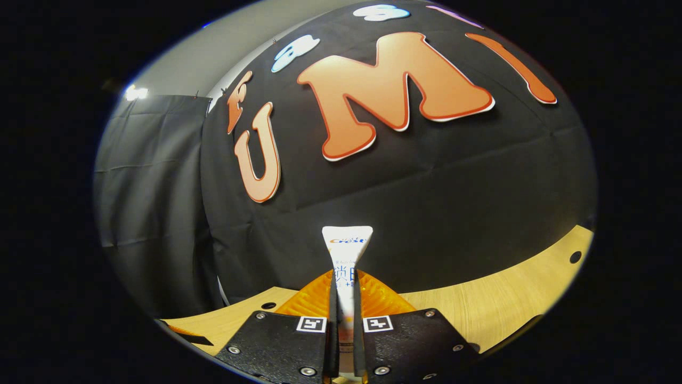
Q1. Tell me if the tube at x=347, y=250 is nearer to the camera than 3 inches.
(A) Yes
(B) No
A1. (B)

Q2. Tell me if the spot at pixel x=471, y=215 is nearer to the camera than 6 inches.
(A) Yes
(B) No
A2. (B)

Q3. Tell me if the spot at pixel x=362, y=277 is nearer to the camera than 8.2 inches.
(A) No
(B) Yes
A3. (B)

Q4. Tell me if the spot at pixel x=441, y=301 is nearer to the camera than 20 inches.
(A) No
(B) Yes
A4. (B)

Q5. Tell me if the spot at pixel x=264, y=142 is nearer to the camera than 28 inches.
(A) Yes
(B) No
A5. (A)

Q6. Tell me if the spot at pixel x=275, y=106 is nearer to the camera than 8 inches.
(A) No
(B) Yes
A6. (A)

